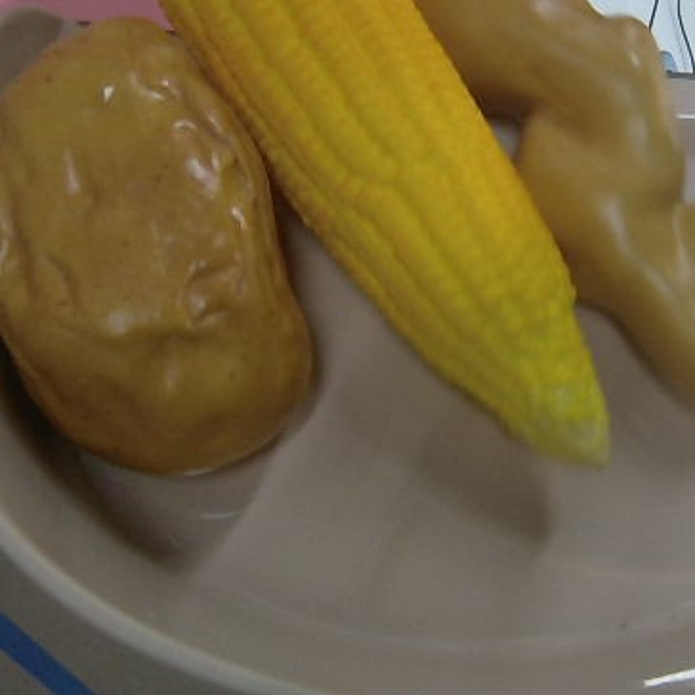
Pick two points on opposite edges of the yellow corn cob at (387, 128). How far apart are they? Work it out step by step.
Physical size: about 4.4 cm
Opposite edges: (285, 196), (461, 81)
Size in the image = sqrt((461 - 285)^2 + (196 - 81)^2) = 210 px
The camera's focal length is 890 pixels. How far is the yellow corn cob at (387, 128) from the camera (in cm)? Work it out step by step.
Distance = focal length * physical size / size in the image = 890 * 4.4 / 210 = 18.6 cm
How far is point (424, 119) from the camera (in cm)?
17.7
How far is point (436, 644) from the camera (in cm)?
19.2
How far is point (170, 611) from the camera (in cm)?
17.9
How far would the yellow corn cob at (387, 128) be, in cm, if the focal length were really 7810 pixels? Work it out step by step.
Distance = focal length * physical size / size in the image = 7810 * 4.4 / 210 = 163.6 cm
